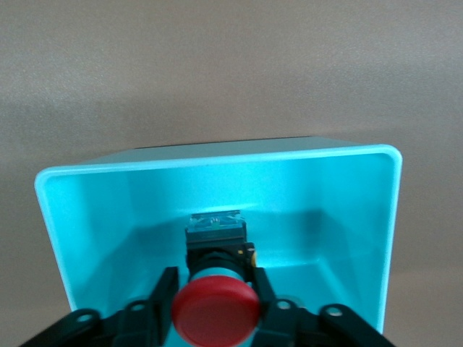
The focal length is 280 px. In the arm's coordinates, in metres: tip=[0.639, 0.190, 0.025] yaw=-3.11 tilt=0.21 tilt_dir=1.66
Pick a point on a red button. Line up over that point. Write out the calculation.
Red button: at (218, 314)
Going straight down, the gripper lands at: (218, 245)
Error right in the image ≈ 0.004 m
Error up in the image ≈ 0.017 m, after correcting for the viewing angle (in raw pixels, the point is below the landing spot)
Image right, in the arm's axes = (cos(yaw), sin(yaw)) = (cos(-3.11), sin(-3.11)) = (-1.000, -0.032)
Image up, in the arm's axes = (-sin(yaw), cos(yaw)) = (0.032, -1.000)
Move = error right · image right + error up · image up = 0.004 · (-1.000, -0.032) + 0.017 · (0.032, -1.000) = (-0.003, -0.017) m
Target = tip + move = (0.639, 0.190) + (-0.003, -0.017) = (0.636, 0.173) m
Length of the move = √((-0.003)² + (-0.017)²) = 0.017 m
Lined up before moving (within 0.02 m)? 0.017 < 0.02, so yes
